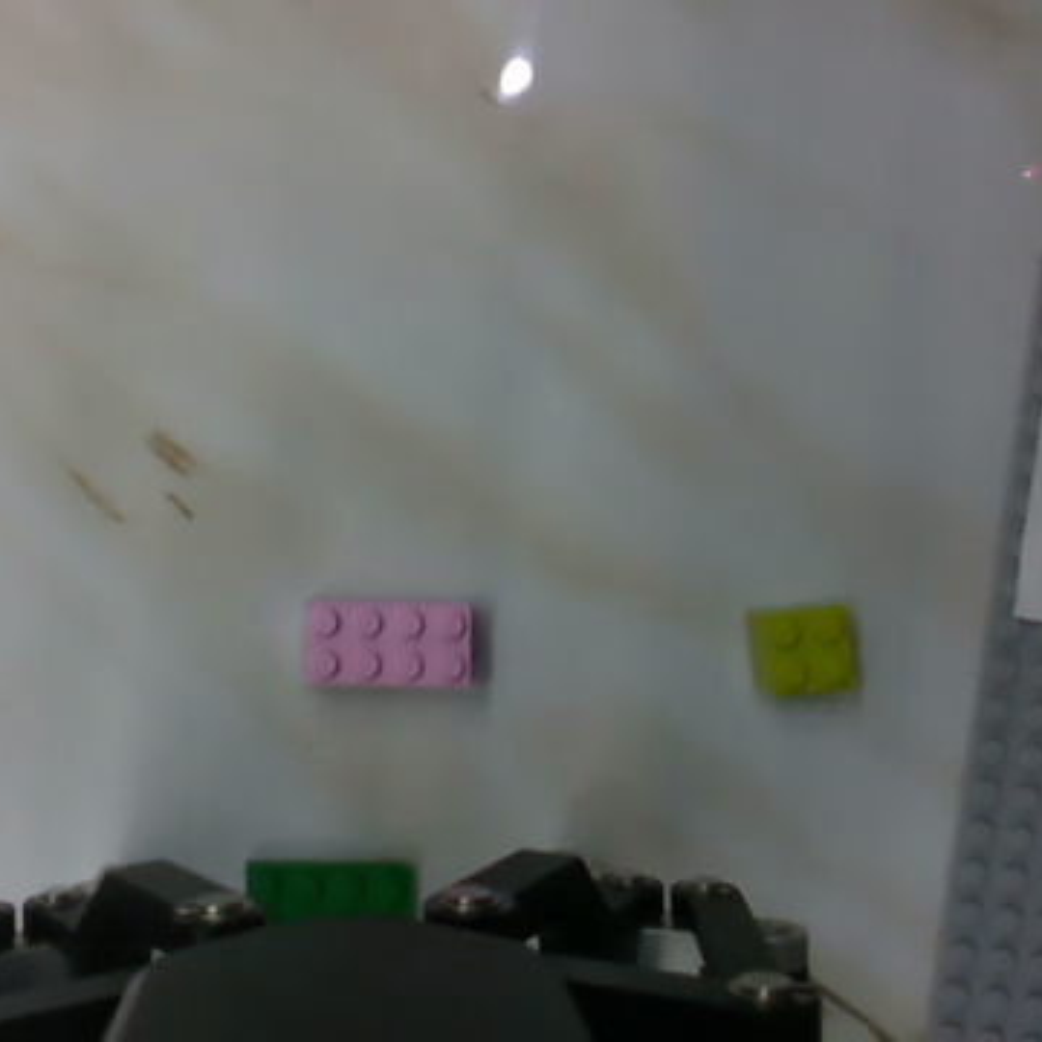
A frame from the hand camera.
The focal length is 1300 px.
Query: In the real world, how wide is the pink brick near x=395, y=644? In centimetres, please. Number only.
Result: 1.6
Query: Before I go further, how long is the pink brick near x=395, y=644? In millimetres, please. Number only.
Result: 33
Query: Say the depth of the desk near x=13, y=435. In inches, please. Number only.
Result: 10.1
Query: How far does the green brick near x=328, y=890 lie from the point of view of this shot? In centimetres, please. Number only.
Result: 25.3
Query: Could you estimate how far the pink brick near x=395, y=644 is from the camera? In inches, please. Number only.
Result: 9.8
